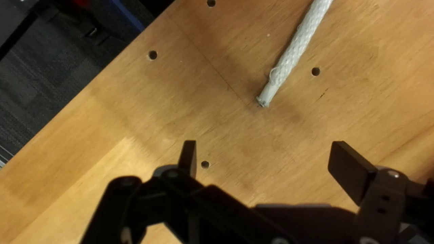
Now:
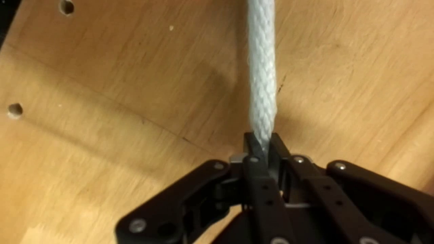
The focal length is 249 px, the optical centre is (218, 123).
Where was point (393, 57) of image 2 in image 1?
[399, 98]
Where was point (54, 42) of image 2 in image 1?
[194, 21]
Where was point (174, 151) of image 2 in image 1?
[240, 115]
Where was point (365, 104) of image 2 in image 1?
[373, 123]
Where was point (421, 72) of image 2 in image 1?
[414, 114]
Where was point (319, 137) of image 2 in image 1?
[336, 136]
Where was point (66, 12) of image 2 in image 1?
[209, 5]
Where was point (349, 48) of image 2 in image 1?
[373, 83]
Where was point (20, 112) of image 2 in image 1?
[154, 57]
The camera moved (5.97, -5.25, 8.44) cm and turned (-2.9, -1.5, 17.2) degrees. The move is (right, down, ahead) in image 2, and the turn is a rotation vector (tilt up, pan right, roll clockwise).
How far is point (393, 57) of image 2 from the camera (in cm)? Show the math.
Same point in image 1: (399, 98)
Lens distortion: small
Corrected for the turn = (399, 98) rotated by (2.9, 1.5, -17.2) degrees = (393, 30)
Disparity in y = 30 - 57 = -27 px
Pixels from centre = 30 - 123 = -93 px
Depth = (focal length × move down - pixels from centre × move ahead) / disparity = (249 × (-5.25) - (-93) × 8.44) / (-27) = (-1307.25 - (-784.92)) / (-27) = -522.33 / (-27) = 19.3 cm
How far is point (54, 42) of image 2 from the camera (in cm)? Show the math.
Same point in image 1: (194, 21)
Lens distortion: small
Corrected for the turn = (194, 21) rotated by (2.9, 1.5, -17.2) degrees = (169, 18)
Disparity in x = 169 - 54 = 115 px
Pixels from centre = 169 - 218 = -49 px
Depth = (focal length × move right - pixels from centre × move ahead) / disparity = (249 × 5.97 - (-49) × 8.44) / 115 = (1486.53 - (-413.56)) / 115 = 1900.09 / 115 = 16.5 cm
